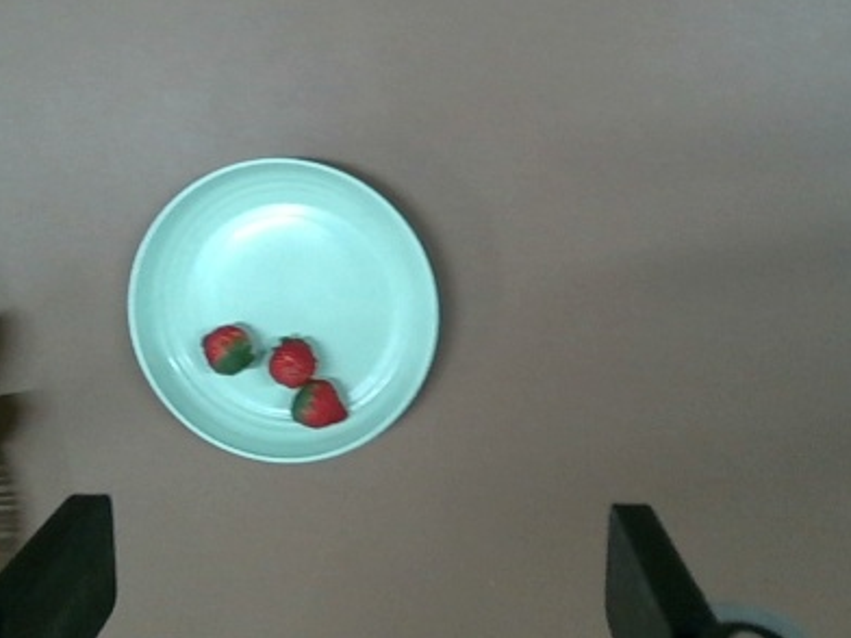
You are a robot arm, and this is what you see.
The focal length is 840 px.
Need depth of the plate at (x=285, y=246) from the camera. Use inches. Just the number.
21.7
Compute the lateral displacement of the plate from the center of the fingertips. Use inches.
left 3.0
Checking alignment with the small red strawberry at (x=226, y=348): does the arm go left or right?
left
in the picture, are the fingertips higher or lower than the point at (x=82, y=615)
higher
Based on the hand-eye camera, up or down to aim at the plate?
up
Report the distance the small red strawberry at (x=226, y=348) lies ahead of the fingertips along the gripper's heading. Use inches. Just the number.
14.5
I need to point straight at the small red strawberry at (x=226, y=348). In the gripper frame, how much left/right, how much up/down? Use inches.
left 4.3 / down 1.7
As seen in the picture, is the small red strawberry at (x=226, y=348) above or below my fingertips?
above
